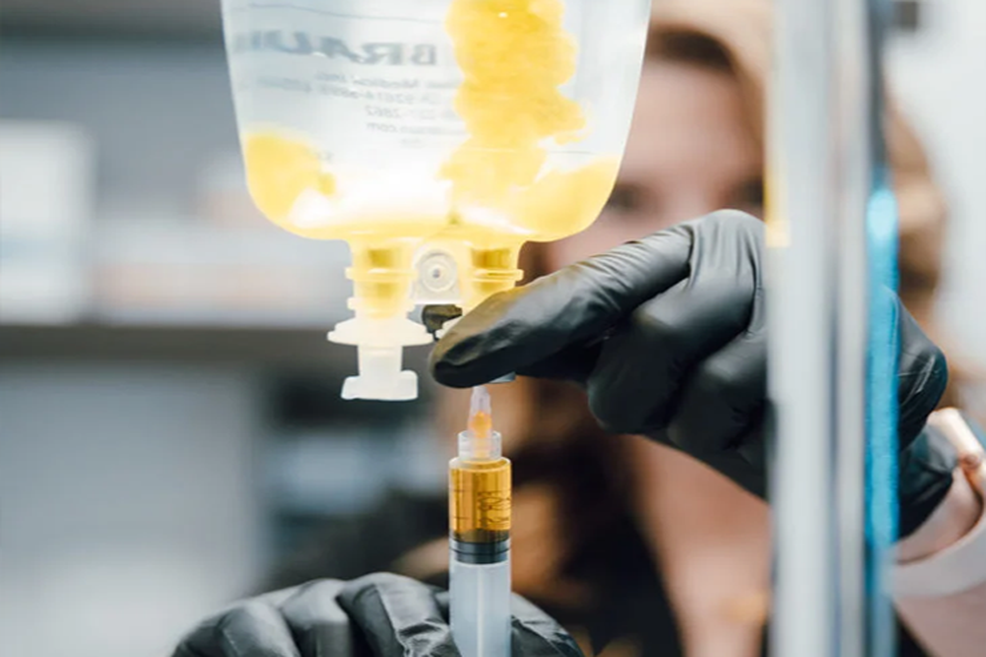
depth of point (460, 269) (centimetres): 37.3
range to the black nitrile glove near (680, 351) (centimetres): 36.3
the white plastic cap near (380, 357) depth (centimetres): 36.6
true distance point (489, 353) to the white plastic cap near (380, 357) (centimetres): 3.4
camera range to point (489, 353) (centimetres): 34.8
